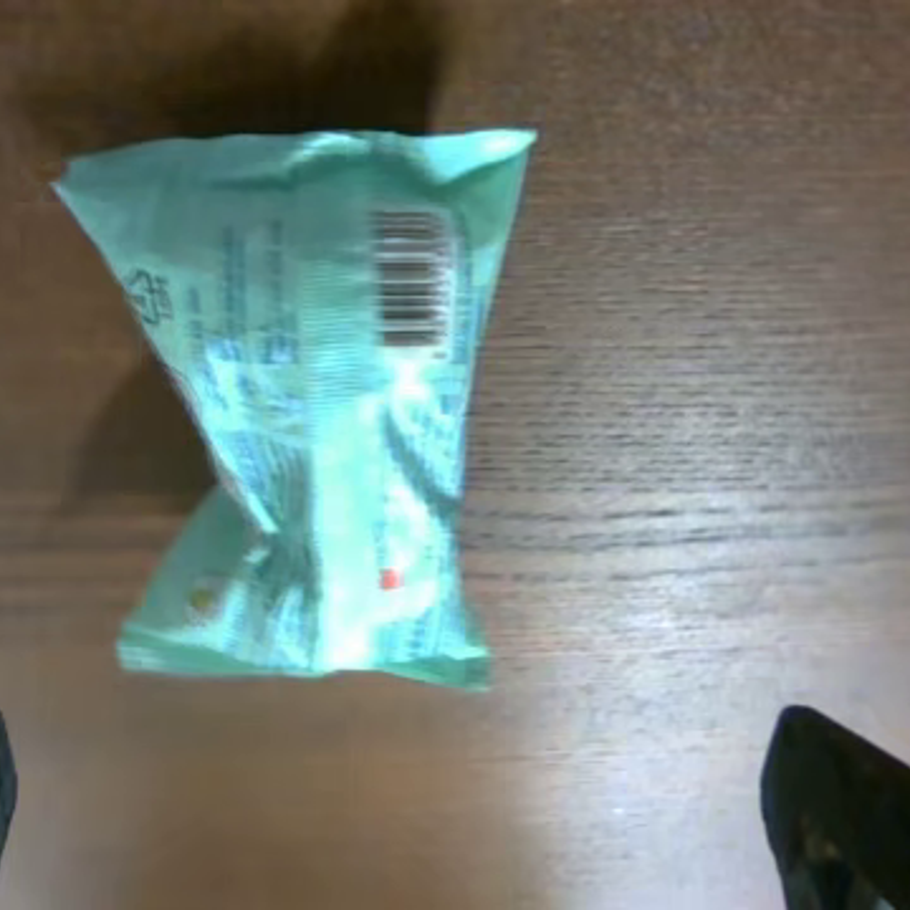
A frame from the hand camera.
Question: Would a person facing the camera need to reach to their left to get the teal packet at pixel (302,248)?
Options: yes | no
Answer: no

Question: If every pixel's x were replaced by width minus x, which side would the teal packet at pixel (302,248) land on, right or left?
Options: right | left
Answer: right

